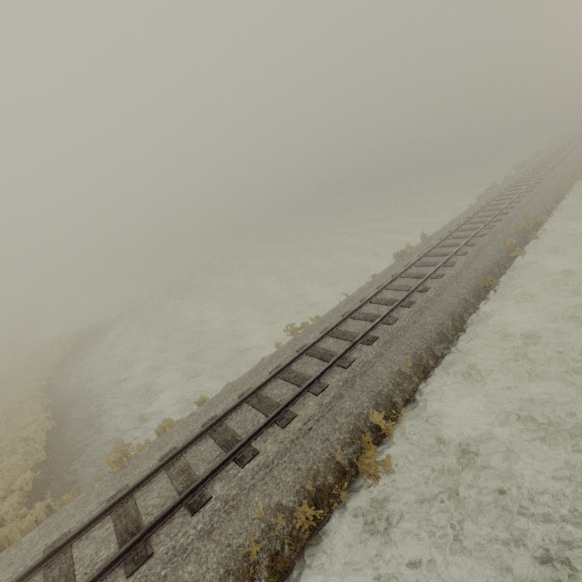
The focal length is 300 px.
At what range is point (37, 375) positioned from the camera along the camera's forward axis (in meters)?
19.5

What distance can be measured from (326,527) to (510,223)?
1907 centimetres

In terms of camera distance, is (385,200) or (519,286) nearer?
(519,286)

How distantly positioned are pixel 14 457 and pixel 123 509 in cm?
794

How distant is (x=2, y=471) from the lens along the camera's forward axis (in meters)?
11.1

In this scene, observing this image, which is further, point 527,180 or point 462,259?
point 527,180

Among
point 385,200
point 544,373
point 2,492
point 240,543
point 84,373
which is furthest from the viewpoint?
point 385,200

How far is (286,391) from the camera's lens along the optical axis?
9.58 metres

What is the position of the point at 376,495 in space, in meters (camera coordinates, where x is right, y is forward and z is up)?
(1.97, 6.86, -4.71)

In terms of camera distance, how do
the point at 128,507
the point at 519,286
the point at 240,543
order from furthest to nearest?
the point at 519,286, the point at 128,507, the point at 240,543

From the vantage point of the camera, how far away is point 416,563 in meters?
5.54

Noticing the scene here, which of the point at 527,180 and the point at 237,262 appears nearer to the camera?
the point at 527,180

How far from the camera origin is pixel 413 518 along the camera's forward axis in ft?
20.4

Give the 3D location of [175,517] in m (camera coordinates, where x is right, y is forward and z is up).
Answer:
(-2.61, 6.72, -5.11)

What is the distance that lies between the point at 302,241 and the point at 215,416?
3026 cm

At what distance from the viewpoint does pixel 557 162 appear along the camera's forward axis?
2856 cm

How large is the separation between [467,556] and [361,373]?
4.67 meters

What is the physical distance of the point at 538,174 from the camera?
26.4m

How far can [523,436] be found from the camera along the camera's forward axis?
23.6ft
